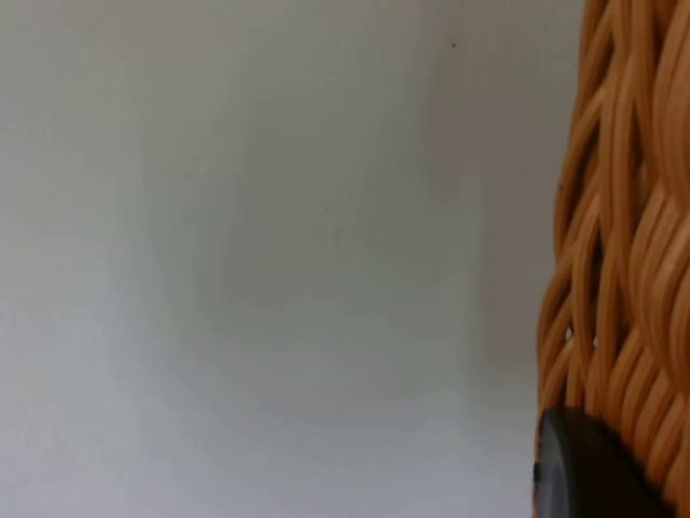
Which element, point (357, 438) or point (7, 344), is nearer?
point (7, 344)

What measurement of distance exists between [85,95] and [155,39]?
24 millimetres

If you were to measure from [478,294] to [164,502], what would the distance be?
12.6 centimetres

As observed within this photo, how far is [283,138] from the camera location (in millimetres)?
196

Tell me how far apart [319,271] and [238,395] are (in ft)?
0.15

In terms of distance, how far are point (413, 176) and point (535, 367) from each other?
0.311ft

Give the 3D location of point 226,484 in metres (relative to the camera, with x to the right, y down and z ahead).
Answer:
(-0.039, 0.068, 0.213)

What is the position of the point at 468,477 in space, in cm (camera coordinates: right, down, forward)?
(4.6, 8.0, 25.6)

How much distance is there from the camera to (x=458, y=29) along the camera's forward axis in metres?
0.21

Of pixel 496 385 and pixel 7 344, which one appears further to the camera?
pixel 496 385

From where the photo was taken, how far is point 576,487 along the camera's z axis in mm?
113

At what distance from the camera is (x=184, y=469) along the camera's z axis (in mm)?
206

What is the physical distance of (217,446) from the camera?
209mm

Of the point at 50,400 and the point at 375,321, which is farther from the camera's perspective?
the point at 375,321

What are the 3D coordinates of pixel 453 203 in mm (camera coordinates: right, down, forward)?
(36, -23, 226)

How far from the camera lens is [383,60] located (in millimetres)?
204

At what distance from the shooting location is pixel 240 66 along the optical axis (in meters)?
0.19

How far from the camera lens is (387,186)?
21.4 centimetres

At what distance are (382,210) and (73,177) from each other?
92 mm

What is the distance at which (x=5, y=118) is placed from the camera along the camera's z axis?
0.17 meters

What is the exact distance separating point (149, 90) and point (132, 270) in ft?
0.16
